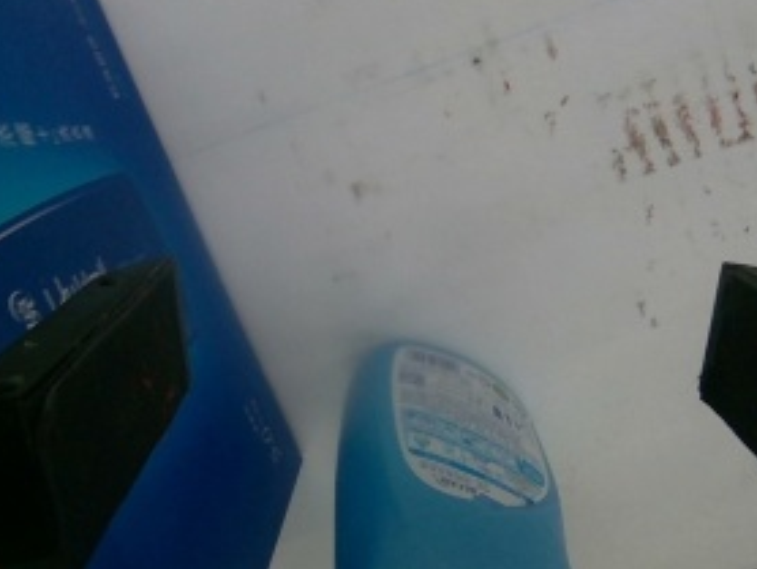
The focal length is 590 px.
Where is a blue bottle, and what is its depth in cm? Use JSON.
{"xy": [445, 485], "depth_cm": 18.5}
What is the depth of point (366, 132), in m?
0.263
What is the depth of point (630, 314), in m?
0.282
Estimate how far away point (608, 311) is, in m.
0.282
